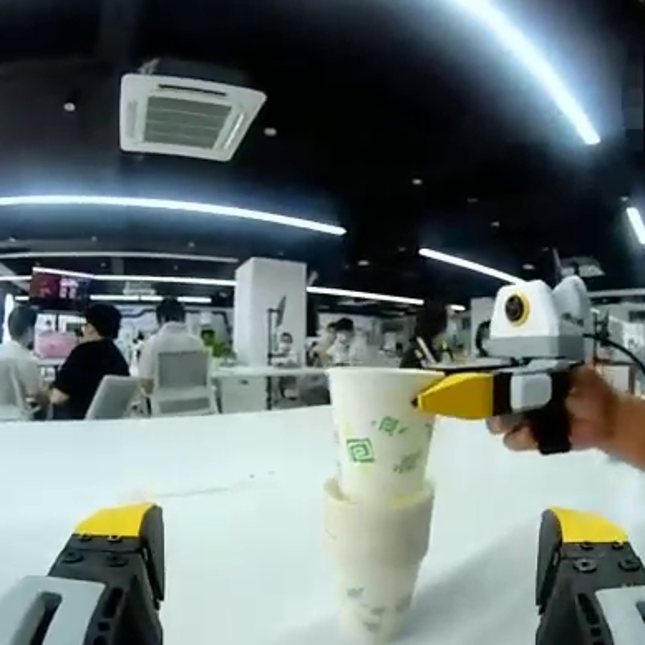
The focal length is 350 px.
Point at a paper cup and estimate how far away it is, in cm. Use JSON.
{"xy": [383, 435], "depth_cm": 18.8}
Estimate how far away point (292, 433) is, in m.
0.882
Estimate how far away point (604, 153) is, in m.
2.151
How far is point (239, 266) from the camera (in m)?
6.284
